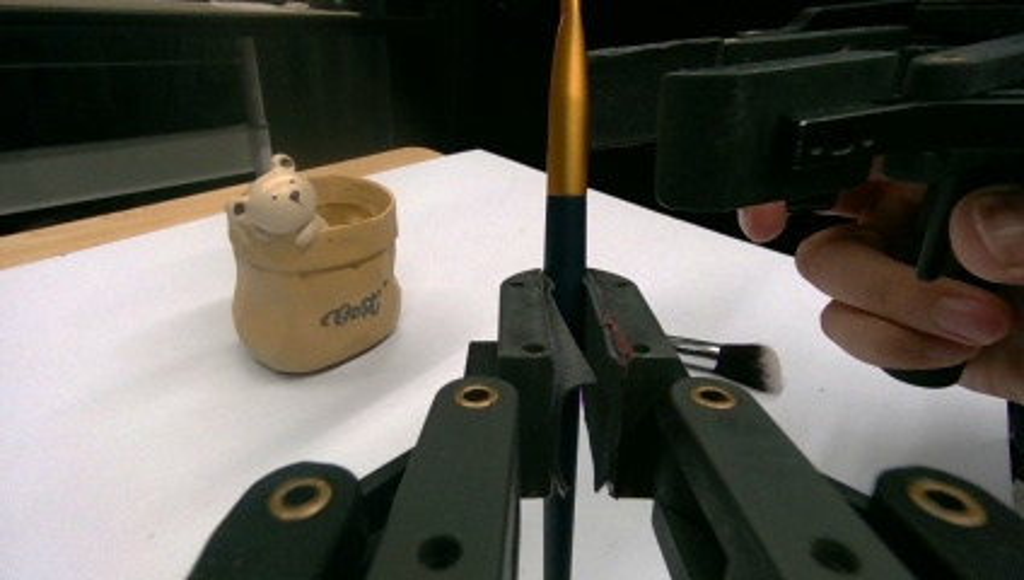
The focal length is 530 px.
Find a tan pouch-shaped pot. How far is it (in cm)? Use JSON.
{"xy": [317, 293], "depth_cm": 23.9}
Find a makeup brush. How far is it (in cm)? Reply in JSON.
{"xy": [745, 363], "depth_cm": 27.8}
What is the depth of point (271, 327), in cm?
24.5
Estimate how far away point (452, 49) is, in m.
1.358
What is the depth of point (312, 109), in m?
1.780
